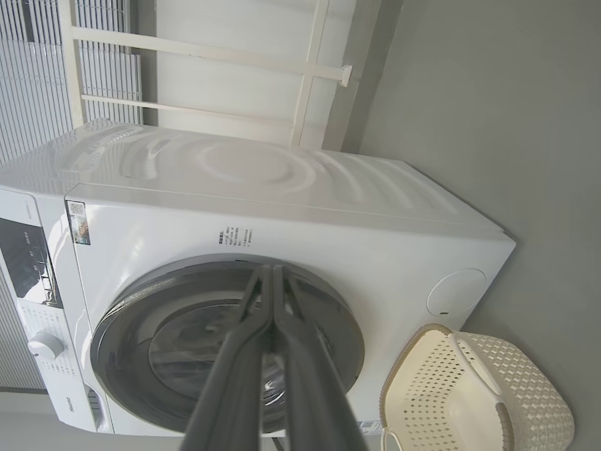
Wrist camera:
Prompt: closer to camera: point (208, 117) or point (47, 301)?
Response: point (47, 301)

Prompt: closer to camera: point (15, 433) or point (491, 384)?
Response: point (491, 384)

Prompt: closer to camera: point (30, 257) or point (287, 61)?
Response: point (30, 257)

Prompt: What depth would a depth sensor at the camera report for point (350, 23), in centimeters? Roughly is fine. Leave out the unit.
Response: 108

Prompt: how far is point (30, 257) from point (208, 117) in real life
Answer in centimeters. Roughly is fine. Leave out the unit.
Response: 85

Prompt: Tell me the distance between point (287, 61) and point (350, 23). Answer in centimeters. Roughly is fine. Leave out the unit.
Response: 27

